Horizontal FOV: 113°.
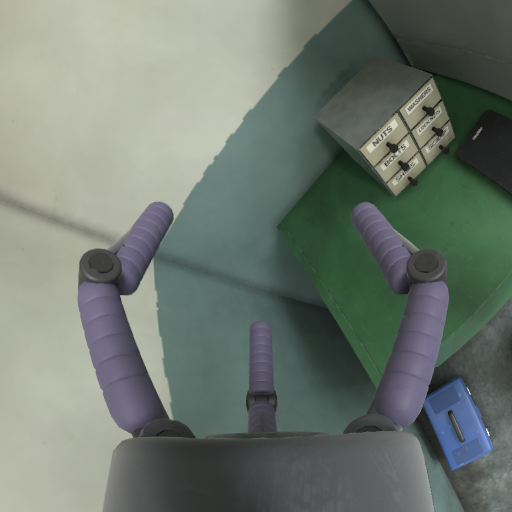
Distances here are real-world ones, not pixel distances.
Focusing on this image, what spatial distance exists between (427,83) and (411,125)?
9.3 centimetres

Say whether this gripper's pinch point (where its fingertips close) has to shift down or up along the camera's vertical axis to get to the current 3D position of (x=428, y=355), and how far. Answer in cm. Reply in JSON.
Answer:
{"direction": "down", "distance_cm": 2.2}

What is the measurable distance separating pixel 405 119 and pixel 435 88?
0.098m

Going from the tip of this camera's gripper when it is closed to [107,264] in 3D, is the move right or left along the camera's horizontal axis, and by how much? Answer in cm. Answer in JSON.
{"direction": "left", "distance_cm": 4.7}

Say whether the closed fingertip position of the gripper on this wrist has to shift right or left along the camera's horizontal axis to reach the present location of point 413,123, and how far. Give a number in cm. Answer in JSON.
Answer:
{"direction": "right", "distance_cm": 29.7}

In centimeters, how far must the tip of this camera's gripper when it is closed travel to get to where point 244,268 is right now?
76.6

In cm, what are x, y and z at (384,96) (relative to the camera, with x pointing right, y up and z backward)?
(24.6, 30.5, -39.1)

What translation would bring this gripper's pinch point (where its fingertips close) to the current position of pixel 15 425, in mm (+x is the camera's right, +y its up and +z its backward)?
(-350, -241, -70)

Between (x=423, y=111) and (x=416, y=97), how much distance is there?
1.55 inches

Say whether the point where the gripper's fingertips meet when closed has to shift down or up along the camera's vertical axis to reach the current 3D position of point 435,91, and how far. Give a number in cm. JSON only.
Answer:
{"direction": "up", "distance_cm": 31.3}

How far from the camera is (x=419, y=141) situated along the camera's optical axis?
1.383 feet

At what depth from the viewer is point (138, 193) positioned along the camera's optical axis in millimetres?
594

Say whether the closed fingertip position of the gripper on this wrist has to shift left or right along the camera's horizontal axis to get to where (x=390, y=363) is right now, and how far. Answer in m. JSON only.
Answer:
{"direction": "right", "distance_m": 0.032}

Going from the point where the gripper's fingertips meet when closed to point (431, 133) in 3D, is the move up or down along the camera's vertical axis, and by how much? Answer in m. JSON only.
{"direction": "up", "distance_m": 0.256}

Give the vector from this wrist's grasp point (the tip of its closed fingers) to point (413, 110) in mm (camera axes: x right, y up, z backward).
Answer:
(287, 271, -237)

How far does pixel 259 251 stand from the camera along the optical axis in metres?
0.864

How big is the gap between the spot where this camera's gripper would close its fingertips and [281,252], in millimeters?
776

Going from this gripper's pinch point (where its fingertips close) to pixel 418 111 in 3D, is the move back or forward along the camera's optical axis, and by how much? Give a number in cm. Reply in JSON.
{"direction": "forward", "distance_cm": 23.9}

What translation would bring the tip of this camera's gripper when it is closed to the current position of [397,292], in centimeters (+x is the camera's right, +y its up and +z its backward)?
(4.5, -0.9, 5.1)

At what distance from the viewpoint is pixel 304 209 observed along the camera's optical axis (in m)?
0.743
